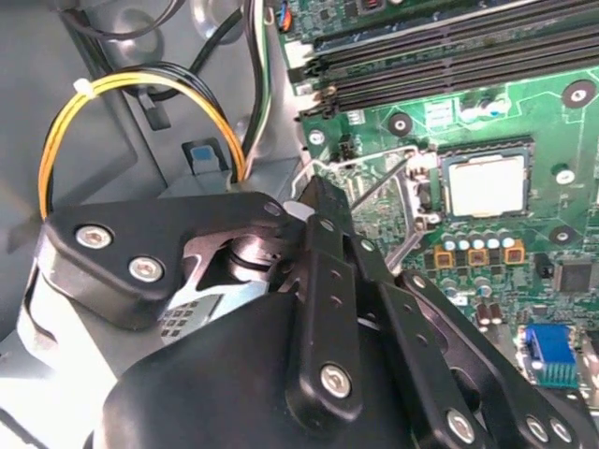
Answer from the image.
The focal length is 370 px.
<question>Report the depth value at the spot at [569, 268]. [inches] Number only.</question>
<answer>8.0</answer>
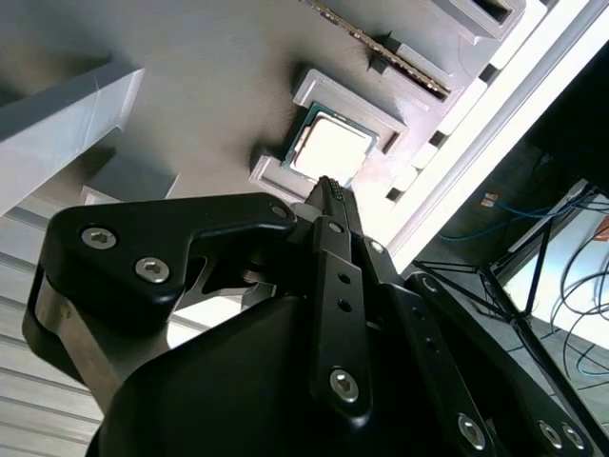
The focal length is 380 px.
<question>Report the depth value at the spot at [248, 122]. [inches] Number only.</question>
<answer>7.6</answer>
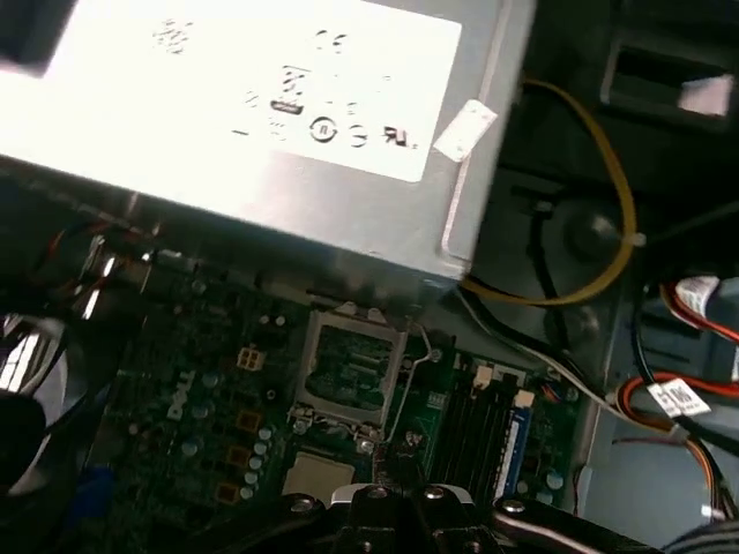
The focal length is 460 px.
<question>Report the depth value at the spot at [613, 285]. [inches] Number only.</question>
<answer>9.9</answer>
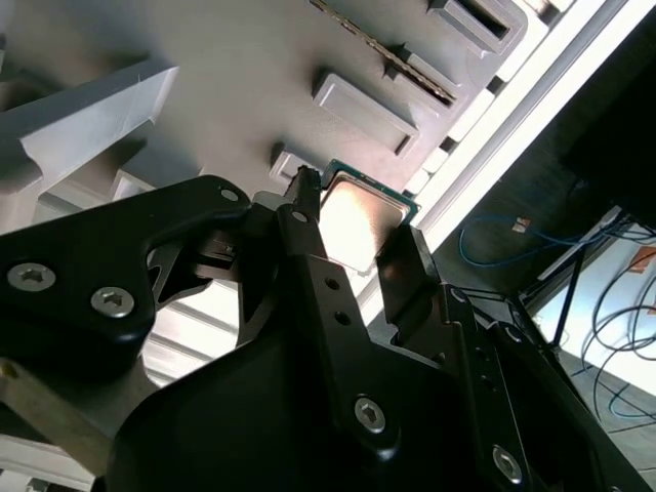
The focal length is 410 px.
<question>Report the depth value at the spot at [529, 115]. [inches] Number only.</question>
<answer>9.1</answer>
